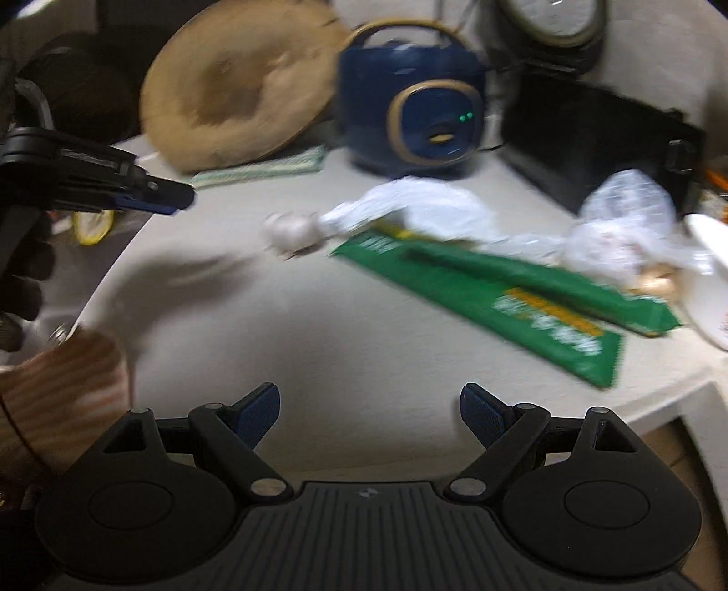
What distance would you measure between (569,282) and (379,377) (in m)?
0.160

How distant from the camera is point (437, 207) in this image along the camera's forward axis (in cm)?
33.8

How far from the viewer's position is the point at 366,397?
19.4cm

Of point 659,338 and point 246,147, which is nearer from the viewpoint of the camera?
point 659,338

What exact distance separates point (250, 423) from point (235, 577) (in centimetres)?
7.4

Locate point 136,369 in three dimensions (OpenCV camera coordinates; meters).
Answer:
(-0.176, 0.047, 0.209)

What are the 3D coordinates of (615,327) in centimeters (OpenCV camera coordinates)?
(19.7, 1.6, 22.3)

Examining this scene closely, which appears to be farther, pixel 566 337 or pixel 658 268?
pixel 658 268

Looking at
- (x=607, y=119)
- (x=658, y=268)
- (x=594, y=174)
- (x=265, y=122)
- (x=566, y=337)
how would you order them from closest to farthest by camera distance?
(x=566, y=337) < (x=658, y=268) < (x=607, y=119) < (x=594, y=174) < (x=265, y=122)

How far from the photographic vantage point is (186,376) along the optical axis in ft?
0.675

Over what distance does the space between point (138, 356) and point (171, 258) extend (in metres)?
0.144

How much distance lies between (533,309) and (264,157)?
0.487 m

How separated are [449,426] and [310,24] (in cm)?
58.0

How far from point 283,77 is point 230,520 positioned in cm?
57.8

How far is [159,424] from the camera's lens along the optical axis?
78mm

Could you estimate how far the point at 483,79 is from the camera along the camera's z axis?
360mm

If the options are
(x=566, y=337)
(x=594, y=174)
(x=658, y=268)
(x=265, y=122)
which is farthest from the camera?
(x=265, y=122)

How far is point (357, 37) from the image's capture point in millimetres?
340

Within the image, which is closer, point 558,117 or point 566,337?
point 566,337

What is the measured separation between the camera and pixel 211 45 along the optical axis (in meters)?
0.407

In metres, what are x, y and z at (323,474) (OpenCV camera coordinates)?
(-0.024, 0.086, 0.159)

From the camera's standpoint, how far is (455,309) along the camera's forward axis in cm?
23.9

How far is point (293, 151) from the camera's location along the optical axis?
1.767 feet
